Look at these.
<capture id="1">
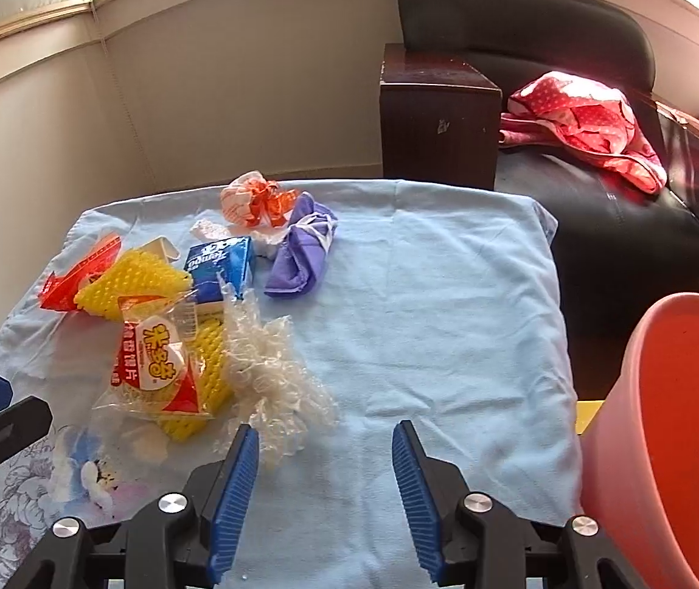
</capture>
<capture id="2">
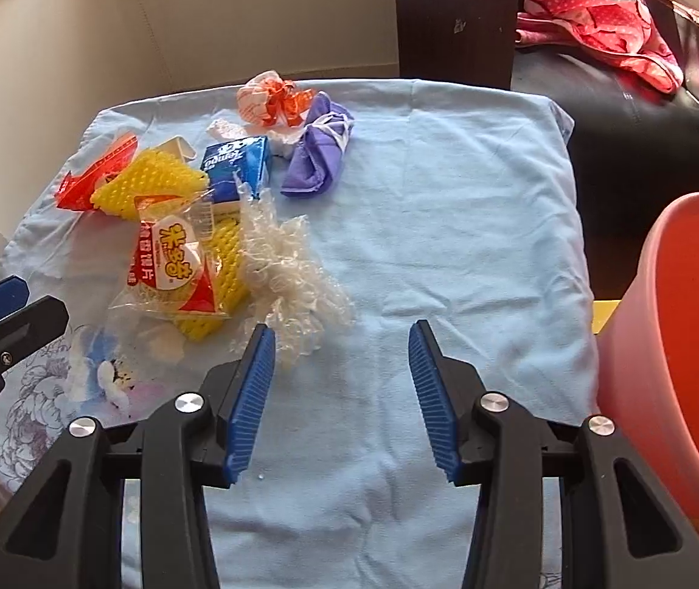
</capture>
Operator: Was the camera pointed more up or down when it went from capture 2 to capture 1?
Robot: up
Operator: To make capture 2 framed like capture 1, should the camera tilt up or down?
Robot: up
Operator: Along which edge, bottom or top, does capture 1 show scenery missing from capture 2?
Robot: top
